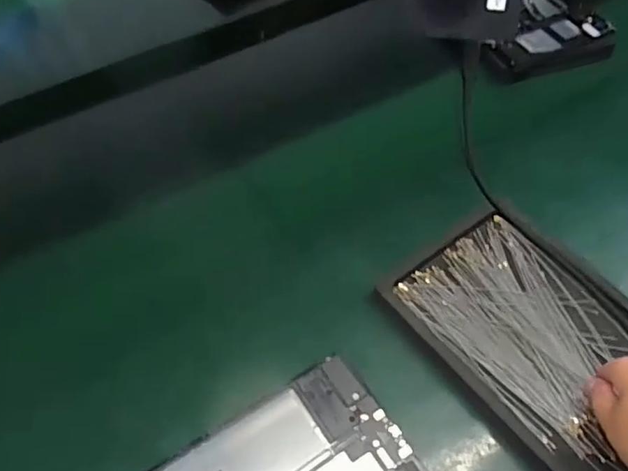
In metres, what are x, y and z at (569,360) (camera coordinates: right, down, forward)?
(0.200, 0.098, 0.419)

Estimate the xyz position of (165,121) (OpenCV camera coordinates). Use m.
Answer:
(-0.178, -0.137, 0.701)

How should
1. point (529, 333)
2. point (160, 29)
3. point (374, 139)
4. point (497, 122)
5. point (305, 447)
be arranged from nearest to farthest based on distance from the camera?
1. point (305, 447)
2. point (529, 333)
3. point (374, 139)
4. point (497, 122)
5. point (160, 29)

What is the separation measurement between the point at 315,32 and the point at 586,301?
1.598ft

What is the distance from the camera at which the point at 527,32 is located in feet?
2.178

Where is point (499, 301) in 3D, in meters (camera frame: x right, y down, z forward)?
(0.154, 0.055, 0.451)

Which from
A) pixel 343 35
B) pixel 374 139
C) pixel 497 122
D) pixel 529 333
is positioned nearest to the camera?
pixel 529 333

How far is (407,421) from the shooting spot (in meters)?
0.409

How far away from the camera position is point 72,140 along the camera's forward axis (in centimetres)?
65.0

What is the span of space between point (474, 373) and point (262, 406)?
162 millimetres

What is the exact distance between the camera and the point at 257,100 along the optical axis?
749mm

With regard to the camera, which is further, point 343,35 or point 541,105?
point 343,35

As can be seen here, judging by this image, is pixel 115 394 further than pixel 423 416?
Yes

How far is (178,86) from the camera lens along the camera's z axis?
703 mm

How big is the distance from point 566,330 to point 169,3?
714 millimetres

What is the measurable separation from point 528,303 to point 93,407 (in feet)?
1.206

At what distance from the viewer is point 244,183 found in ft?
1.844

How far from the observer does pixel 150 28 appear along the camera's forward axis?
2.810 feet

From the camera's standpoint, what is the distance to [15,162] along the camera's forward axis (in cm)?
61.5

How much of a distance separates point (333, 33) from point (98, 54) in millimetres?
351

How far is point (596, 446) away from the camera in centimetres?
37.5

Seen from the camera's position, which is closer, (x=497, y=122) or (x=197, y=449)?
(x=197, y=449)

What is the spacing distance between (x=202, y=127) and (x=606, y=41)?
0.497 meters
